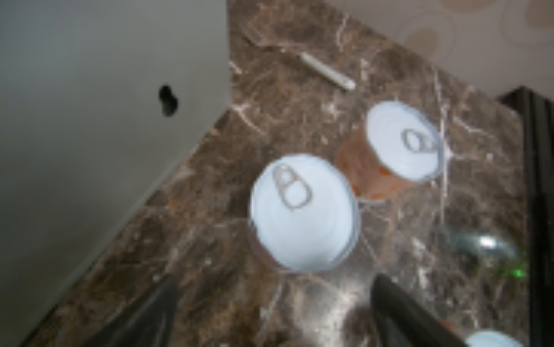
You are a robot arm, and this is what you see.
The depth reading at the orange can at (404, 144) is 16.6 cm.
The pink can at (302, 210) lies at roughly 12.9 cm from the camera.
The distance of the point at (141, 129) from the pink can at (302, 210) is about 11.8 cm.
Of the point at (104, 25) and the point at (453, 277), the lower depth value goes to the point at (104, 25).
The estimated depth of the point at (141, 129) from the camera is 12.8 cm.
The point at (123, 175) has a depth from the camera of 13.4 cm.
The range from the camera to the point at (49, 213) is 10.1 cm.
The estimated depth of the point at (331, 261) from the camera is 12.0 cm.
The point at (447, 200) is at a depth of 22.5 cm.
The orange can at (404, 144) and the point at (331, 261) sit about 11.6 cm from each other.
